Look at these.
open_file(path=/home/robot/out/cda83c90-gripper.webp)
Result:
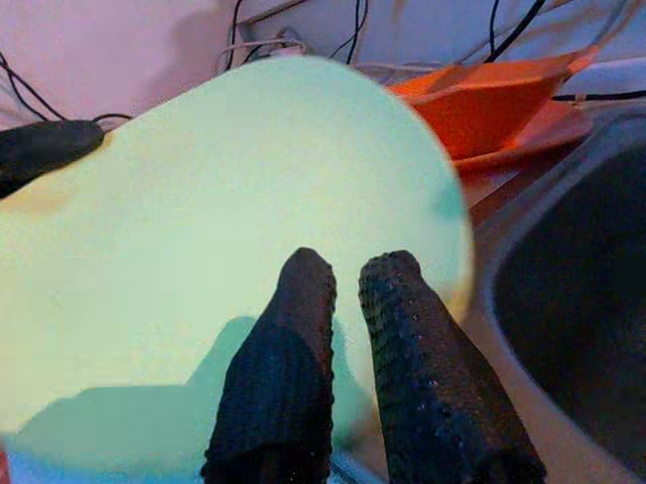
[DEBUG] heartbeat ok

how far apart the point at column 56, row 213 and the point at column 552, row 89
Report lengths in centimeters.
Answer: About 32.0 cm
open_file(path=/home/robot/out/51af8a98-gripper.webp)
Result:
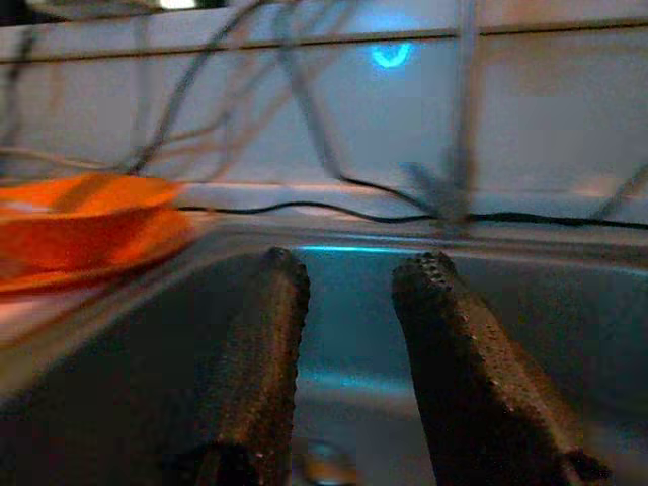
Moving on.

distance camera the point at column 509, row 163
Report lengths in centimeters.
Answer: About 42.4 cm
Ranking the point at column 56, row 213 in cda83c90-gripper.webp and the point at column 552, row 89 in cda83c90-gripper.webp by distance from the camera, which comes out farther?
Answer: The point at column 552, row 89 in cda83c90-gripper.webp
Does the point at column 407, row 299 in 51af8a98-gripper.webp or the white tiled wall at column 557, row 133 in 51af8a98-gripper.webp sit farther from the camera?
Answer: The white tiled wall at column 557, row 133 in 51af8a98-gripper.webp
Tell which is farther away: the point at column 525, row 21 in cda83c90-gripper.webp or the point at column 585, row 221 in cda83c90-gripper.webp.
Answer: The point at column 525, row 21 in cda83c90-gripper.webp
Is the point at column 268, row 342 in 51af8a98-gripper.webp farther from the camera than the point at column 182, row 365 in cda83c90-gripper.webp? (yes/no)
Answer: No
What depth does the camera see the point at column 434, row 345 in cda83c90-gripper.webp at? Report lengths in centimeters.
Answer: About 6.6 cm
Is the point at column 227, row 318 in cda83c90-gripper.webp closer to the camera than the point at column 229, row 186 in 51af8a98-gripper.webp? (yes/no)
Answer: Yes
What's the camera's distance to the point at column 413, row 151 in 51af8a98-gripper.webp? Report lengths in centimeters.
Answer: About 43.7 cm
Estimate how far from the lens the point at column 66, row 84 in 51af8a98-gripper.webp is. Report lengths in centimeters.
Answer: About 54.0 cm
